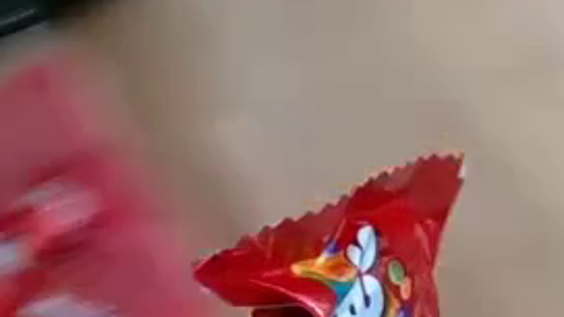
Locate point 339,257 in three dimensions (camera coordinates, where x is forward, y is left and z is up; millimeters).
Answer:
(118, -10, -18)

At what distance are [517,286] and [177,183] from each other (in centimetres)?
19.6

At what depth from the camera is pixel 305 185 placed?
371mm

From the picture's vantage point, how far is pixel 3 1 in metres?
0.507

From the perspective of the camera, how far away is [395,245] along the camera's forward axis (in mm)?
127

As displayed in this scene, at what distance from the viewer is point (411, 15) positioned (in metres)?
0.419

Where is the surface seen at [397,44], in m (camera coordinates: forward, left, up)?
(0.410, -0.067, 0.066)

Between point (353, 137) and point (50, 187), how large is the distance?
0.181 meters

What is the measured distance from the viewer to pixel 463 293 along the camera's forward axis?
314 millimetres

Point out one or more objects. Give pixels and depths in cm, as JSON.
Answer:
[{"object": "red candy packet", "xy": [361, 272], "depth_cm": 12.0}]

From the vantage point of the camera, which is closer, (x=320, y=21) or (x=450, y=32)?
(x=450, y=32)

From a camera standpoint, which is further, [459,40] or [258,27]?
[258,27]

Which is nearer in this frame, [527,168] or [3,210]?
[527,168]

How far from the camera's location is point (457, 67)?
0.389 metres

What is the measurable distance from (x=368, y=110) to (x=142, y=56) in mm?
167

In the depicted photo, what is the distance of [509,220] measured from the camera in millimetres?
329

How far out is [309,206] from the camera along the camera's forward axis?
36.4 cm

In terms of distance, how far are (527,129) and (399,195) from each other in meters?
0.247
